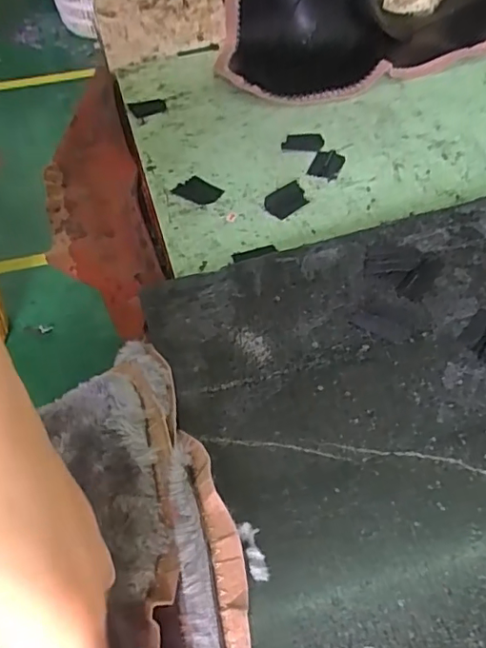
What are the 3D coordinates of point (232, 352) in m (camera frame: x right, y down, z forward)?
(-0.007, 0.020, 0.349)

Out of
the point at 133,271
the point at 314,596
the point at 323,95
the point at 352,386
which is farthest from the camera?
the point at 323,95

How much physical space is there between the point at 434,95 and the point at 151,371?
1.472 feet

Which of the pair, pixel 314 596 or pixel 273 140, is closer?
pixel 314 596

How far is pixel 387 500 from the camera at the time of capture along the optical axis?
0.28 m

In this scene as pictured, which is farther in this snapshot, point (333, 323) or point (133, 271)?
point (133, 271)

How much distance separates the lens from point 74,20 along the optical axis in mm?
2433

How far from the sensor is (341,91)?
1.933 feet

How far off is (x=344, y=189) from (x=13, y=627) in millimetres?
441

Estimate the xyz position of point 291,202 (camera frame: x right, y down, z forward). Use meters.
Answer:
(0.041, -0.103, 0.481)

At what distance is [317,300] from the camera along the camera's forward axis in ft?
1.23

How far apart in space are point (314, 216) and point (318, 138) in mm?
112

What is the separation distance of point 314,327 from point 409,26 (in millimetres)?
495

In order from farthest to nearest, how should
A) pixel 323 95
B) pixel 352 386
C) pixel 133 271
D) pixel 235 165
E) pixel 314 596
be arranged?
pixel 323 95
pixel 235 165
pixel 133 271
pixel 352 386
pixel 314 596

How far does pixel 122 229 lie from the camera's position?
0.48 meters

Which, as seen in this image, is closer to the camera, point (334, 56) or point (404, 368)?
point (404, 368)

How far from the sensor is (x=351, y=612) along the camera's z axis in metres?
0.24

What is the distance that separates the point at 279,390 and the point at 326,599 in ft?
0.42

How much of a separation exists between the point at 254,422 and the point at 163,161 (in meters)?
0.31

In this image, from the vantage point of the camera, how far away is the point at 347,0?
2.105 ft

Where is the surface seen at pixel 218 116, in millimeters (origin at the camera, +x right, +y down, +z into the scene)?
(-25, -207, 576)

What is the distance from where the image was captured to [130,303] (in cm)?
43.7

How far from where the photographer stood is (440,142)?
0.53m
